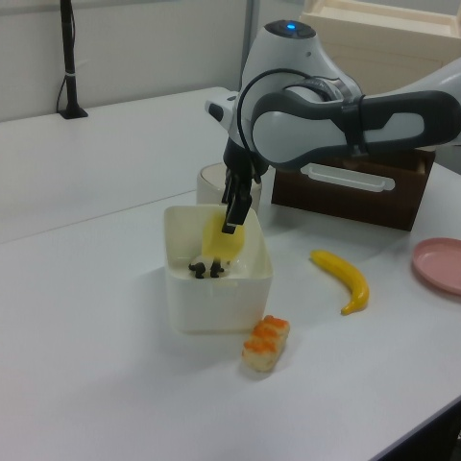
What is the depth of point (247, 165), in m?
0.889
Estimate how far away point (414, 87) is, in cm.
63.2
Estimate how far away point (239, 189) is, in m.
0.913
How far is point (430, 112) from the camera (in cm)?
61.5
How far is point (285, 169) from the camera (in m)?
0.741
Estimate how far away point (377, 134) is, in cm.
65.1
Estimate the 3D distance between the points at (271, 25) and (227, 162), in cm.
22.0
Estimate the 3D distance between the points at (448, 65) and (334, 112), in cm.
13.2
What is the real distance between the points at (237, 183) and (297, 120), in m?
0.240
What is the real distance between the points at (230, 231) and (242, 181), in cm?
10.0
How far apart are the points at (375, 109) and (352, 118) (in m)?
0.027
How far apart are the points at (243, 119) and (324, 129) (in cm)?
18.7
